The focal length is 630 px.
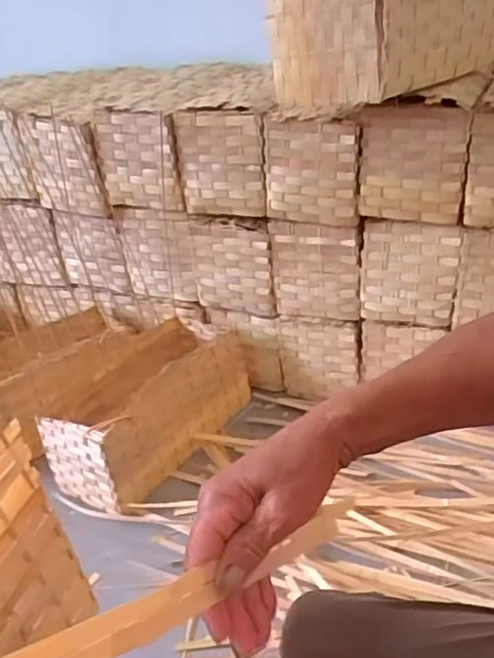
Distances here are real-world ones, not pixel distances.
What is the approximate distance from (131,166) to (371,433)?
103.8 cm

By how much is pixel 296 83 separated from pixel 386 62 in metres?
0.157

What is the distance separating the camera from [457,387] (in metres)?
0.414

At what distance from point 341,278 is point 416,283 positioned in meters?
0.148

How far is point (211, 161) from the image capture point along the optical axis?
1235mm

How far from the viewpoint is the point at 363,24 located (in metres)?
0.926

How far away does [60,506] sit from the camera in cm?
125.0

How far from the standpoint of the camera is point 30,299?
5.312 ft

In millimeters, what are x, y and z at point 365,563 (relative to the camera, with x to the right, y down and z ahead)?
(199, 394, 1036)

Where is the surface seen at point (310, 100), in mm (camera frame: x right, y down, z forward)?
(104, -369, 1044)

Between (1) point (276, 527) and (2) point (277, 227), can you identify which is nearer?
(1) point (276, 527)

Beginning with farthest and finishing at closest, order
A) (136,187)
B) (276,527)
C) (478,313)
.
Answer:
(136,187) > (478,313) > (276,527)

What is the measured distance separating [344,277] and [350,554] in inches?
20.85

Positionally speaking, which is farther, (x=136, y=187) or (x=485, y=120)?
(x=136, y=187)

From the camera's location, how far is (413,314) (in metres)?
1.236

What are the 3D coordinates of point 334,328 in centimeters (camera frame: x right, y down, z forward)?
(18.3, -0.1, 131.9)

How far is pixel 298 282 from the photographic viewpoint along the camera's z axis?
1.301 metres

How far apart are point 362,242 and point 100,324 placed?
67.6cm

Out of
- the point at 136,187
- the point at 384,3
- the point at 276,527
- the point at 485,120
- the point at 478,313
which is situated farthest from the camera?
the point at 136,187

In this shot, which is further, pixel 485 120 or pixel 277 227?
pixel 277 227

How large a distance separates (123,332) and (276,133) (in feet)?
1.791

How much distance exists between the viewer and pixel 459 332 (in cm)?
43.7

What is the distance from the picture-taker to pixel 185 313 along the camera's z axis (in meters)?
1.434
